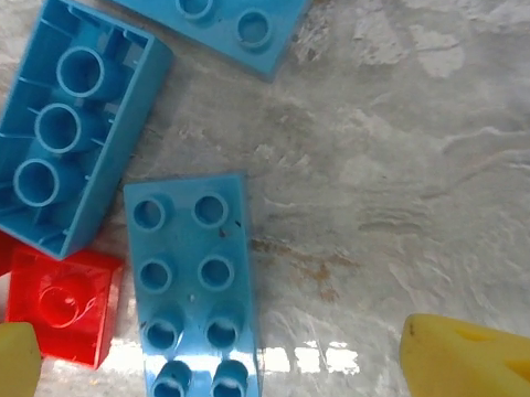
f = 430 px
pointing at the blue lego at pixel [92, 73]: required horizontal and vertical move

1.4 in left / 1.8 in up

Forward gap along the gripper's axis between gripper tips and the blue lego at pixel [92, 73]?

about 2.1 in

